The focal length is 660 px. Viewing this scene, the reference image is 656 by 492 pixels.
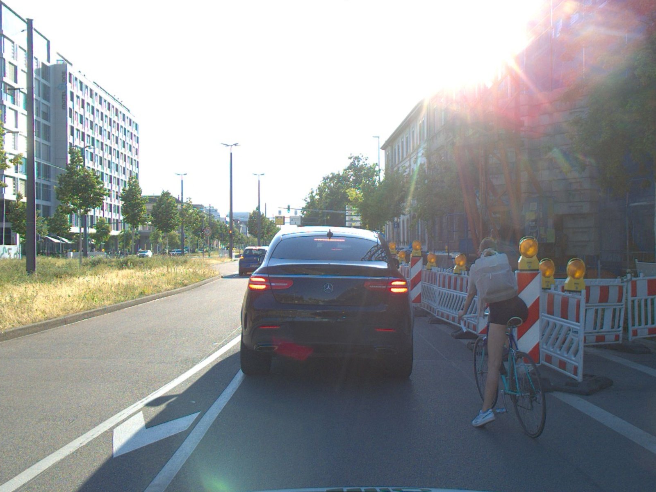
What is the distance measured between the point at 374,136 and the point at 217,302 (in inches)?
1542

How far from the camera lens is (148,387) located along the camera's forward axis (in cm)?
718

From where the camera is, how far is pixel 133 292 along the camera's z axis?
17306 millimetres

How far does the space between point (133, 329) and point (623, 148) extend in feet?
30.8

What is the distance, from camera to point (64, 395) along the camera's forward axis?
6.76m

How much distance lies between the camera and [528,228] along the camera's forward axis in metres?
15.1

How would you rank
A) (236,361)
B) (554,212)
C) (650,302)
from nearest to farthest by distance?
(236,361) → (650,302) → (554,212)

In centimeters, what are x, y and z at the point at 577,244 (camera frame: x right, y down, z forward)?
(619, -4, 1628)

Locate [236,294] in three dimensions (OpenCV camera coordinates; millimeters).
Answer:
(-2868, 1444, 20955)

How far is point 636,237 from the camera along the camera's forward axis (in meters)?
16.8

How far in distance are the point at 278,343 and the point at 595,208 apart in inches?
456

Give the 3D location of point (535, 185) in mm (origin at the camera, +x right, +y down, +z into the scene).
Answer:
(4963, -1387, 15687)

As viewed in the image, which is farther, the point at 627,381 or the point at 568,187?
the point at 568,187

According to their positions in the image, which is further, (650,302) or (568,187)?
(568,187)

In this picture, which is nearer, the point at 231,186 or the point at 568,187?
the point at 568,187

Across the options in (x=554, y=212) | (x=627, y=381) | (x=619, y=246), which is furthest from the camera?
(x=619, y=246)

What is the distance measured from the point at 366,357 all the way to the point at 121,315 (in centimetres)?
772

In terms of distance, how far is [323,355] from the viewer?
7.31 meters

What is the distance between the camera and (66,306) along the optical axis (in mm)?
13763

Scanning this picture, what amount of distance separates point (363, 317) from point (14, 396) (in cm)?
355

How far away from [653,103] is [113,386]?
30.7 ft

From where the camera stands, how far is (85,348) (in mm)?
9694

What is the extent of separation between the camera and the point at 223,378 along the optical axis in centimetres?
768
